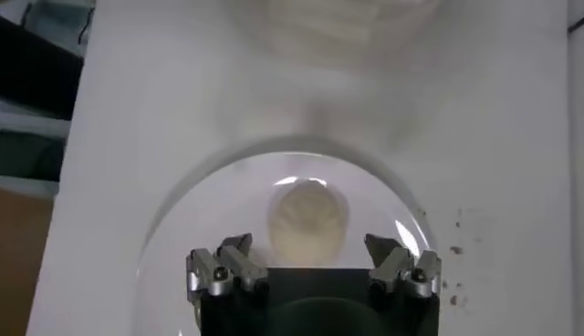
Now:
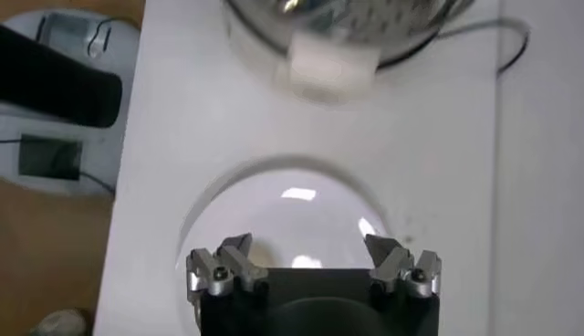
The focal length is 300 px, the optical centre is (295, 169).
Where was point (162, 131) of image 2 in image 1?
[121, 103]
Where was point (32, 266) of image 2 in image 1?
[18, 282]
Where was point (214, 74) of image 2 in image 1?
[192, 25]
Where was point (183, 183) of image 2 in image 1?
[149, 172]
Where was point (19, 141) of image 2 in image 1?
out of view
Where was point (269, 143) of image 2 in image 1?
[267, 117]
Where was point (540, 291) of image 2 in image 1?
out of view
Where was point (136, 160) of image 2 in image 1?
[84, 141]
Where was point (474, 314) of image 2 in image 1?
out of view
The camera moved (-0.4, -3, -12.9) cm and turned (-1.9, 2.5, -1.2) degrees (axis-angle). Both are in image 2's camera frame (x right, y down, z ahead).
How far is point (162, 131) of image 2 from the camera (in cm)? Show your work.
Same point in image 1: (121, 103)
Lens distortion: small
Without the rotation = (121, 103) rotated by (1.9, -2.5, 1.2) degrees = (103, 87)
Shift in x = 103 - 162 = -59 px
Pixels from centre = 103 - 295 = -192 px
Depth = (focal length × move right - pixels from centre × move ahead) / shift = (300 × (-0.4) - (-192) × (-12.9)) / (-59) = (-120 - 2476.8) / (-59) = -2596.8 / (-59) = 44.0 cm
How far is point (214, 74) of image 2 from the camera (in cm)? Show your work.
Same point in image 1: (192, 25)
Lens distortion: small
Without the rotation = (192, 25) rotated by (1.9, -2.5, 1.2) degrees = (178, 8)
Shift in y = 8 - 74 = -66 px
Pixels from centre = 8 - 169 = -161 px
Depth = (focal length × move down - pixels from centre × move ahead) / shift = (300 × (-3) - (-161) × (-12.9)) / (-66) = (-900 - 2076.9) / (-66) = -2976.9 / (-66) = 45.1 cm
